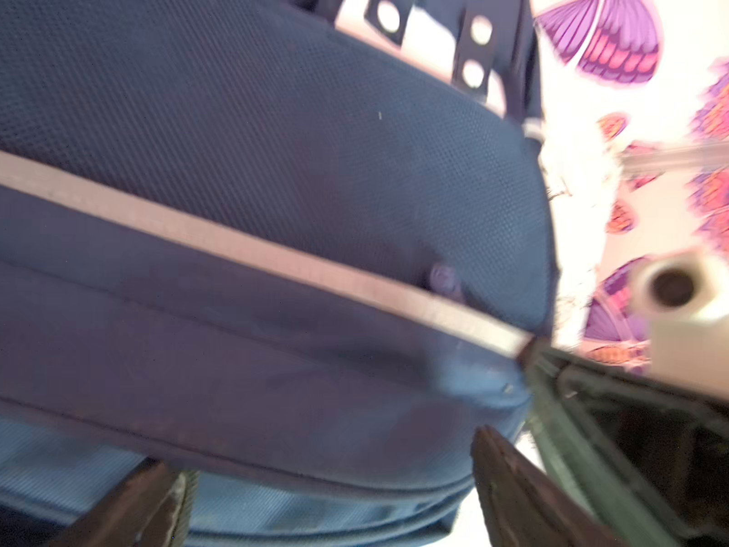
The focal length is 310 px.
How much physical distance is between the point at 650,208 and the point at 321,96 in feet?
2.512

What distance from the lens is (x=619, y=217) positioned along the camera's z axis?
670mm

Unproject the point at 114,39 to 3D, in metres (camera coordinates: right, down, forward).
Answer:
(-0.082, -0.072, 0.091)

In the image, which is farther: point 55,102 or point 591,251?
point 591,251

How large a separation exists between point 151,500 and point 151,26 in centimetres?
13.2

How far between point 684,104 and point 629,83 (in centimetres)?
9.5

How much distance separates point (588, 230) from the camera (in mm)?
576

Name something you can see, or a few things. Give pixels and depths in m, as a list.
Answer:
- student bag [247,189]: 0.101 m

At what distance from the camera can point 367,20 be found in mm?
138

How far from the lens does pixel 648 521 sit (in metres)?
0.106

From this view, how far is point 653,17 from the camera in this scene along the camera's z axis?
40.9 centimetres

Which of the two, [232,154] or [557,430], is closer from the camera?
[232,154]

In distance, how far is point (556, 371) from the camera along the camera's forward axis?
121 millimetres

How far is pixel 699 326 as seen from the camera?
0.529 ft

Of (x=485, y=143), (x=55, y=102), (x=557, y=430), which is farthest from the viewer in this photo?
(x=485, y=143)

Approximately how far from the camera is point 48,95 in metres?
0.082

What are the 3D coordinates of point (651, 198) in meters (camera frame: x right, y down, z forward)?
(0.545, -0.135, 0.642)

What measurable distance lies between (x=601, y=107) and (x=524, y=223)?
579mm
